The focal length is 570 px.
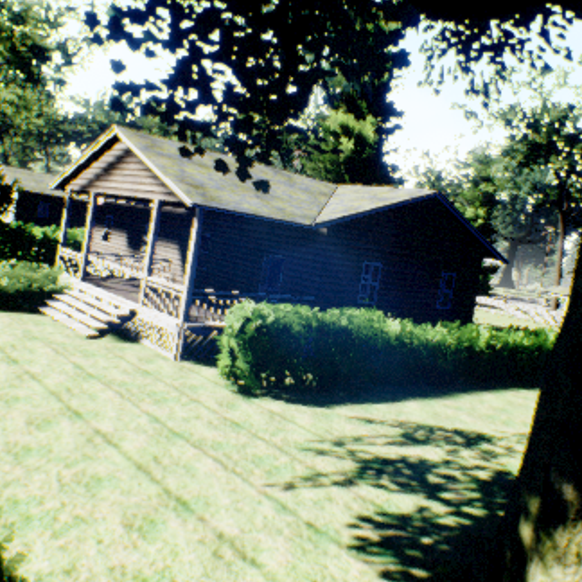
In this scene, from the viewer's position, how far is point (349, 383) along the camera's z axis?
16.6 m

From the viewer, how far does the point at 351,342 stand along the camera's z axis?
16.1 m

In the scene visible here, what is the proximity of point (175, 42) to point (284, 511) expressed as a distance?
7224 mm

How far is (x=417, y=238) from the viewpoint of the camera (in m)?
22.8

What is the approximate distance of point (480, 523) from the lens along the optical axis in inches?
359

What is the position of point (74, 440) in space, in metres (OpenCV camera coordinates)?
(-3.63, 2.51, 10.26)

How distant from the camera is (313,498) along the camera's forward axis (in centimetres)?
924

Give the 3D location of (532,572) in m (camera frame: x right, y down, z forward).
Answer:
(2.14, 2.46, 5.04)

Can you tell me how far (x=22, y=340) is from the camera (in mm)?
16722

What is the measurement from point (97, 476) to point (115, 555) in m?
2.15

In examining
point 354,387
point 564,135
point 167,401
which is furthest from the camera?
point 564,135

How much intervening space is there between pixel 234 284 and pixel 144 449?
44.4ft

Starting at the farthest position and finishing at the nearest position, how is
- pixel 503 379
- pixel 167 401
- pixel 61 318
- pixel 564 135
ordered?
pixel 564 135 > pixel 503 379 > pixel 61 318 > pixel 167 401

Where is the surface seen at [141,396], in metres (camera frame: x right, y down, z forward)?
(-3.27, 2.29, 13.22)

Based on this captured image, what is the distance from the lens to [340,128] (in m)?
35.0

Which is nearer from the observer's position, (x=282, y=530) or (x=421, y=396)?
(x=282, y=530)

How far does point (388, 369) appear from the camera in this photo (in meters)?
18.4

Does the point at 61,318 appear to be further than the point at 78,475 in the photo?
Yes

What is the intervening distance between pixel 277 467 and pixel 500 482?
4.35m

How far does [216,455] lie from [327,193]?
15382mm

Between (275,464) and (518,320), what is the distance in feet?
145

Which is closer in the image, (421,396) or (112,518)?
(112,518)

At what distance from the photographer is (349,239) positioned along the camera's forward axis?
20.3m
